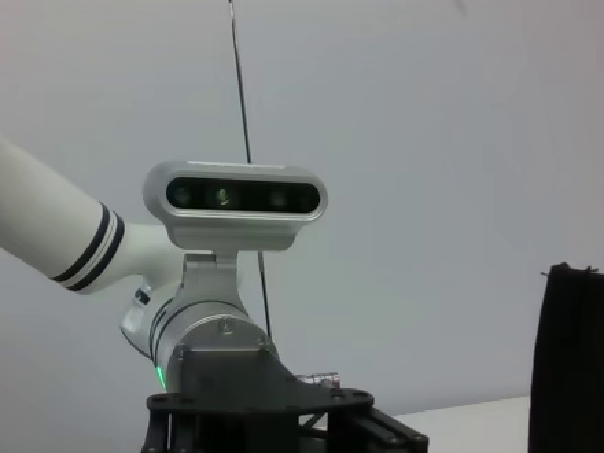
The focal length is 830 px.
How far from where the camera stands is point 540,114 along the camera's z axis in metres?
0.935

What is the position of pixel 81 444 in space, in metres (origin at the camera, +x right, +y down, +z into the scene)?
(-0.233, 0.231, 0.873)

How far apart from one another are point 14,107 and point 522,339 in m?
0.603

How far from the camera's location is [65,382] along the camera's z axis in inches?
34.15

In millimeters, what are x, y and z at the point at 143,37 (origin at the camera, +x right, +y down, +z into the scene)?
(-165, -196, 864)

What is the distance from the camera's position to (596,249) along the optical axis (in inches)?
37.52

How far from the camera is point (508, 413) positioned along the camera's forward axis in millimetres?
877

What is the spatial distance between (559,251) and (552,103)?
6.50 inches

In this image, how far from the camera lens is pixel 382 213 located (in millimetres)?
913

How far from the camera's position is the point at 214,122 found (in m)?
0.880

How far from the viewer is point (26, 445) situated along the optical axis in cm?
86.4

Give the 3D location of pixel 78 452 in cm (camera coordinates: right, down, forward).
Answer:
(-23.6, 23.9, 87.3)

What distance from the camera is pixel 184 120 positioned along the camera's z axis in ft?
2.871

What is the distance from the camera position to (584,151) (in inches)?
37.22

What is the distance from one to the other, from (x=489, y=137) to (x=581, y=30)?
155 millimetres

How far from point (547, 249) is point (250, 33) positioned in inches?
15.96

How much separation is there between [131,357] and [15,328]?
122 mm

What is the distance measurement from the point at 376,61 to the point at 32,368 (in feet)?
1.607
